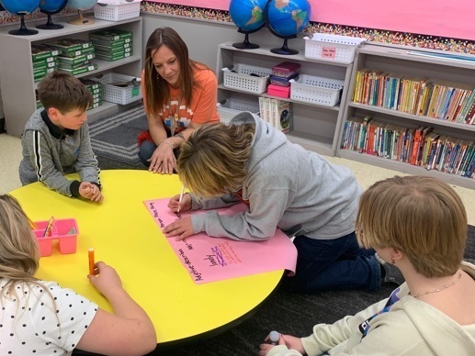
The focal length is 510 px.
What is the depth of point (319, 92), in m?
3.592
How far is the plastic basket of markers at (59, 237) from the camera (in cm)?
157.6
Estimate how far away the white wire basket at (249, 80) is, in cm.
386.9
